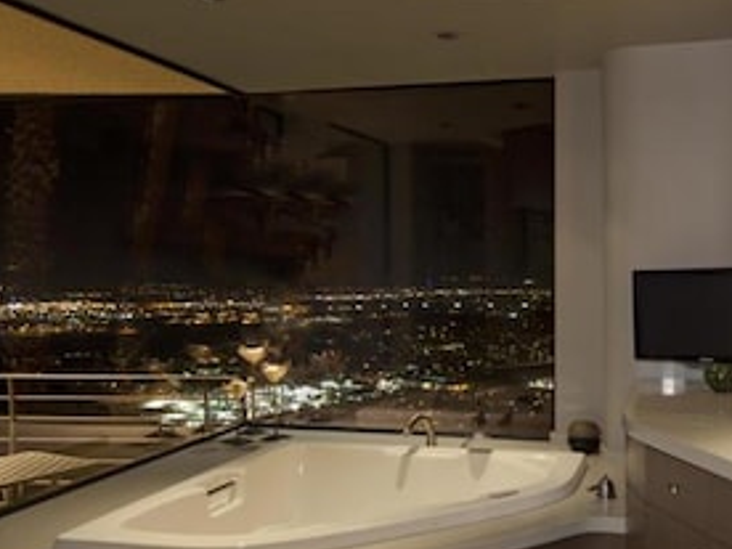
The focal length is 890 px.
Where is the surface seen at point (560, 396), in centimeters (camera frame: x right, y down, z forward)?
(95, 59, 420)

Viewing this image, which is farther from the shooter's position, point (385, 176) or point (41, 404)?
point (385, 176)

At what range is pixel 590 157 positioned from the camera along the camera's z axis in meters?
4.20

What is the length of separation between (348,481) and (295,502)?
0.26 meters

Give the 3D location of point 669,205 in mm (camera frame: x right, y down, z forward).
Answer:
(1310, -299, 3730)

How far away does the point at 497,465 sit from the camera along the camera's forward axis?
386cm

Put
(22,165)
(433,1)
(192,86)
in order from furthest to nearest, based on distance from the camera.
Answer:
(192,86), (22,165), (433,1)

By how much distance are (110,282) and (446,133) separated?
5.70 feet

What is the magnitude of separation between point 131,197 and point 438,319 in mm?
1536

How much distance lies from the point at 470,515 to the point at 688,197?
1675 millimetres

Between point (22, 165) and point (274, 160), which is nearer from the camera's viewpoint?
point (22, 165)

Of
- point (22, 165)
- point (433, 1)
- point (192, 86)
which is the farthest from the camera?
point (192, 86)

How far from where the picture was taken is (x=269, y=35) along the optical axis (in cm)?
386

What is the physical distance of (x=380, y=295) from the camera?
4.60m

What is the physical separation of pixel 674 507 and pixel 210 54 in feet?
9.30

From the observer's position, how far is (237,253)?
184 inches

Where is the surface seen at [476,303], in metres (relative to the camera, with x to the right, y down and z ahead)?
(0.56, 0.15, 4.43)

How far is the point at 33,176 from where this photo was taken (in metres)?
3.94

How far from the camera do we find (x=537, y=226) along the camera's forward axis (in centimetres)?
434

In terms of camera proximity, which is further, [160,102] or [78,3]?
[160,102]

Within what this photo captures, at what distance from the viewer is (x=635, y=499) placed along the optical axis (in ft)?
9.23

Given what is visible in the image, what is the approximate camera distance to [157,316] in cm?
433

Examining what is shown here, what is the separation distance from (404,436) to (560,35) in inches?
77.7
